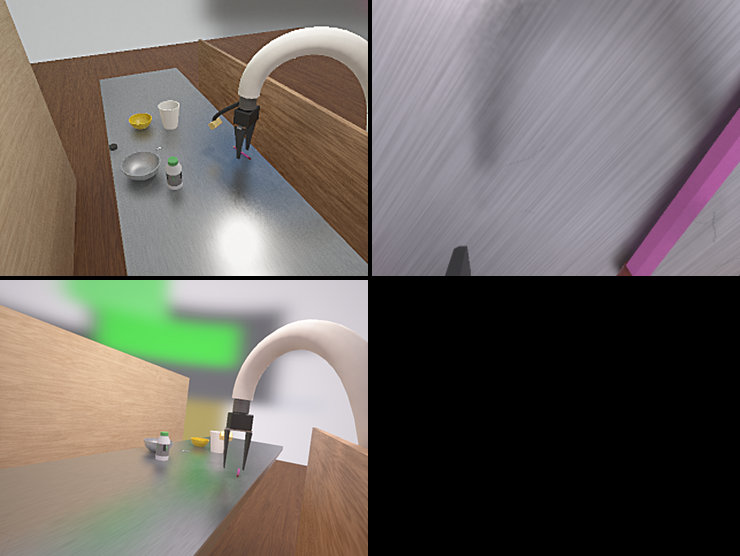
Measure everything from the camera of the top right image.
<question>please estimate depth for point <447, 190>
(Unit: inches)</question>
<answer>Approximately 5.3 in.</answer>
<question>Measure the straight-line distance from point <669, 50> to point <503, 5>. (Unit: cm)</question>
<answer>Approximately 3.3 cm.</answer>
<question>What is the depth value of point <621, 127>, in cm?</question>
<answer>Approximately 12.2 cm.</answer>
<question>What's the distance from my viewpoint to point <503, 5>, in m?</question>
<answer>Approximately 0.105 m.</answer>
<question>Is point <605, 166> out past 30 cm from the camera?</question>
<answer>No.</answer>
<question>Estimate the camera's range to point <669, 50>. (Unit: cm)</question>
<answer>Approximately 11.0 cm.</answer>
